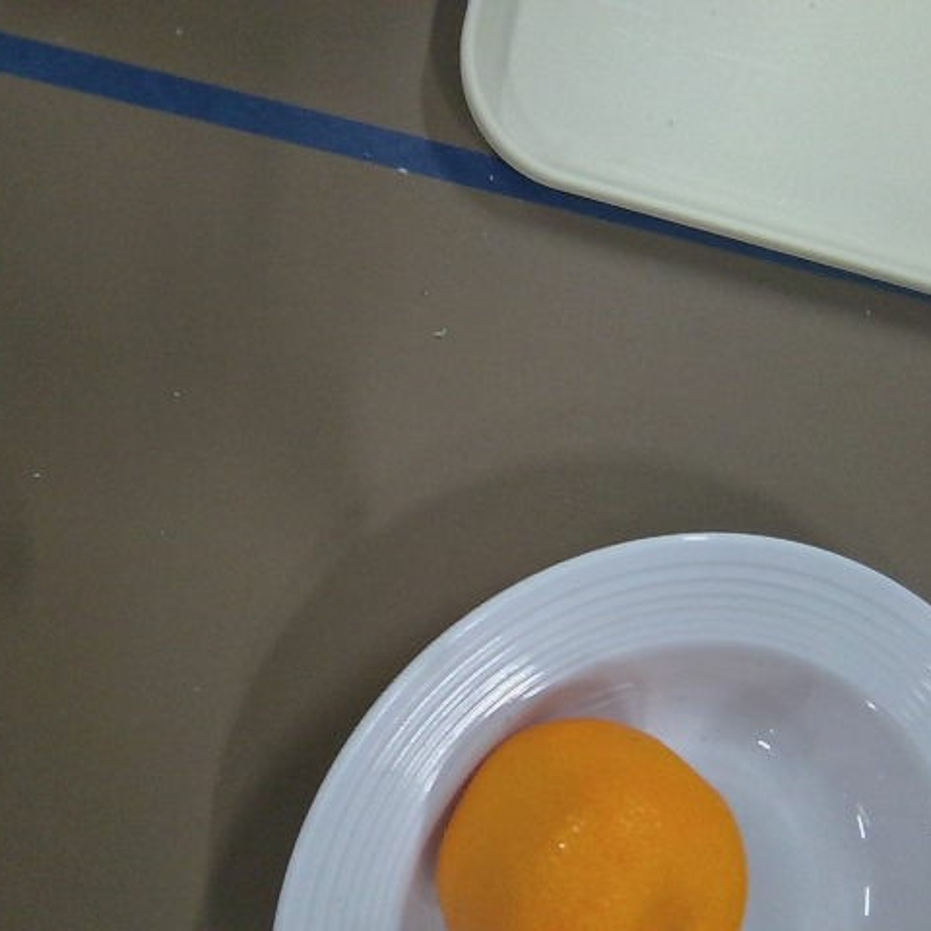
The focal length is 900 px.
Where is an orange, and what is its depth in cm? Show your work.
Location: (584, 829)
Edges: (447, 825), (736, 825)
Size in pixels = 736 - 447 = 289 px
True size: about 7.2 cm
Depth = focal length * true size / size in pixels = 900 * 7.2 / 289 = 22.4 cm
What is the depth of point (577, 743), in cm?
22.1
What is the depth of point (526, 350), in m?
0.254
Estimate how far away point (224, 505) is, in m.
0.242
